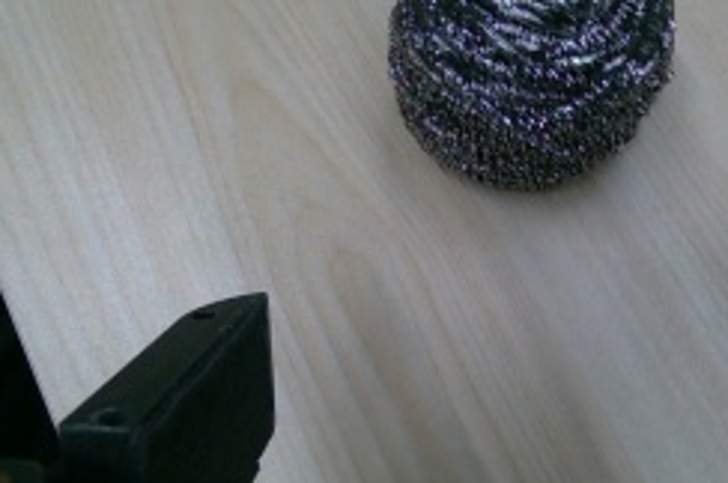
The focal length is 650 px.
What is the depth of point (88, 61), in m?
0.16
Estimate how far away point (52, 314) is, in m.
0.14
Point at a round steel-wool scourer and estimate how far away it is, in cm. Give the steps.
Location: (532, 49)
Endpoints: (389, 56), (669, 56)
Span in the image = 669 − 389 = 280 px
Real span ≈ 5.8 cm
Depth = focal length × real span / span in the image = 650 × 5.8 / 280 = 13.5 cm
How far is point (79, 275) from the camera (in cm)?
14.7
